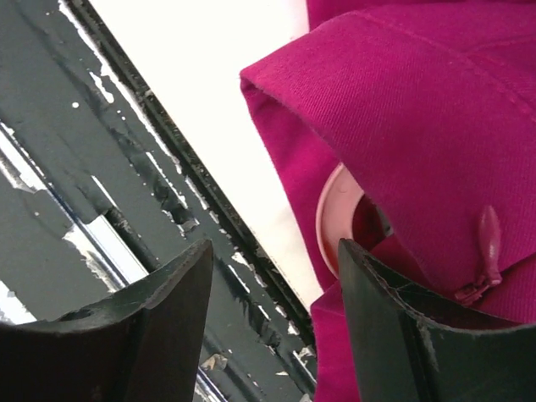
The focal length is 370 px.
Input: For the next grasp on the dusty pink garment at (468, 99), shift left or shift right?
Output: right
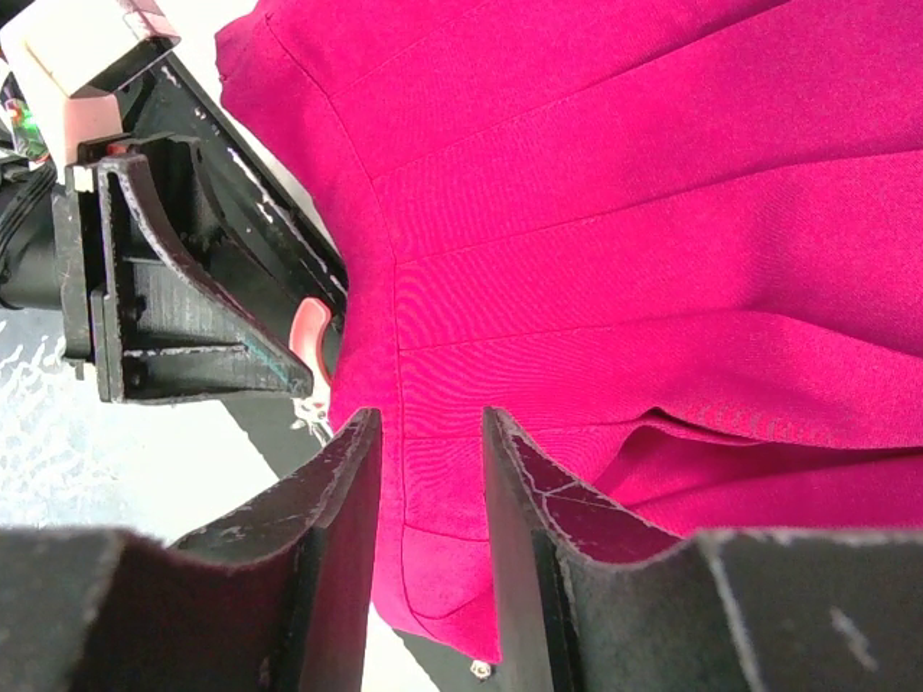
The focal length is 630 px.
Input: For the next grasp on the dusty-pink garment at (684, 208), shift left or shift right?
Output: right
